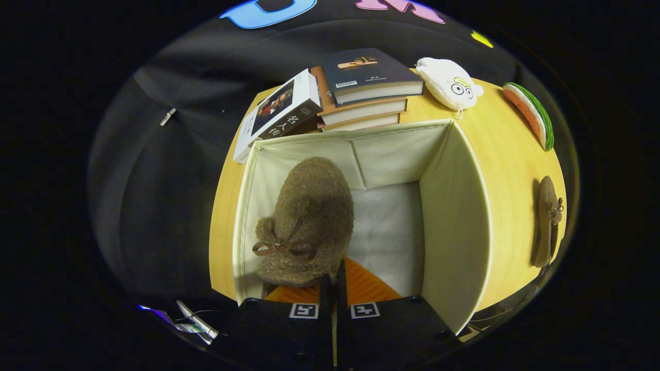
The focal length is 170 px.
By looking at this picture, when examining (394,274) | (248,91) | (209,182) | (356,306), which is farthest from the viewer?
(209,182)

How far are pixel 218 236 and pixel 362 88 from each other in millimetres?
489

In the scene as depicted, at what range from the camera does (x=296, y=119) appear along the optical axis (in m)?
0.277

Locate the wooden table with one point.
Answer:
[508,154]

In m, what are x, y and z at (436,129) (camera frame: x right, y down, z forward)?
(0.087, -0.061, 0.115)

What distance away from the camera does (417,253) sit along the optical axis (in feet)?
0.700

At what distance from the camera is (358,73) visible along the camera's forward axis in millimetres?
235

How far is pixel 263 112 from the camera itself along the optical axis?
33.4 centimetres

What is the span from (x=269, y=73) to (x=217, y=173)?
1.884 ft

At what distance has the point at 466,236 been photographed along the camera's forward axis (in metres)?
0.099

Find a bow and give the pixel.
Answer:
[278, 245]

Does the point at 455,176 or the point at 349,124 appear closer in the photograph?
the point at 455,176

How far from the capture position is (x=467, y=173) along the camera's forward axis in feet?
0.325

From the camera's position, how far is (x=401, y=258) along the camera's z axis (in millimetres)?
219

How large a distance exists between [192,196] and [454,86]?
1.002m

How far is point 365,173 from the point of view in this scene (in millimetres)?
206

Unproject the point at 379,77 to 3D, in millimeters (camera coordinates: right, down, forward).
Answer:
(78, -229, 219)

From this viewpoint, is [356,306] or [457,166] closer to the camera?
[356,306]

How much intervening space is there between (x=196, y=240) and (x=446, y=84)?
1031 millimetres

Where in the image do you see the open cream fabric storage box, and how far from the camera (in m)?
(454, 216), 0.125 m
